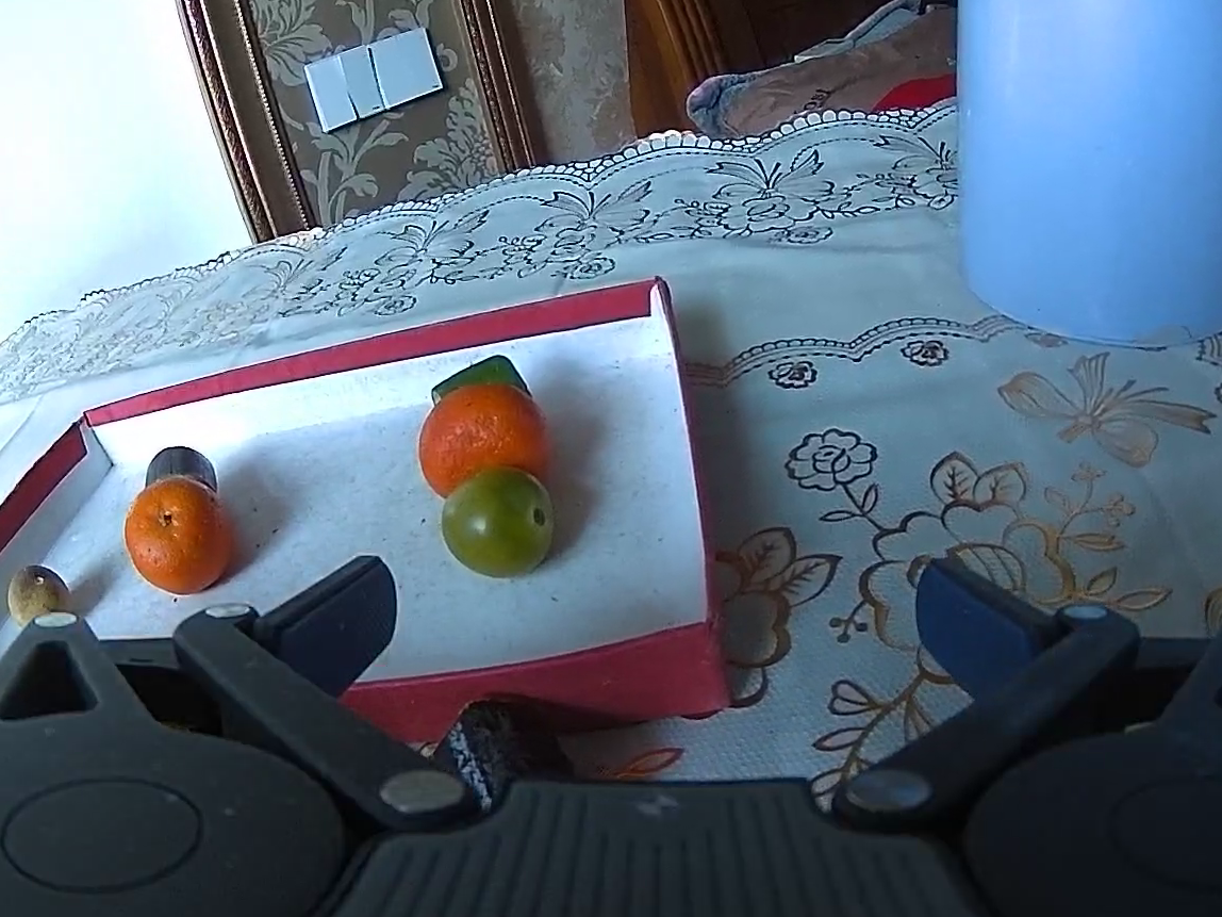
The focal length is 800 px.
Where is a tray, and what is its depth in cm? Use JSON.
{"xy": [468, 644], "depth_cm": 21.6}
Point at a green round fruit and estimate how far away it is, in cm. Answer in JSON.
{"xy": [498, 520], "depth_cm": 22.2}
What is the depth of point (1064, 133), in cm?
26.4
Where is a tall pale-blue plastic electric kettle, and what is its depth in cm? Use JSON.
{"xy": [1119, 120], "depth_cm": 24.7}
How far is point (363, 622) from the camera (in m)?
0.112
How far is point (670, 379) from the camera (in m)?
0.317
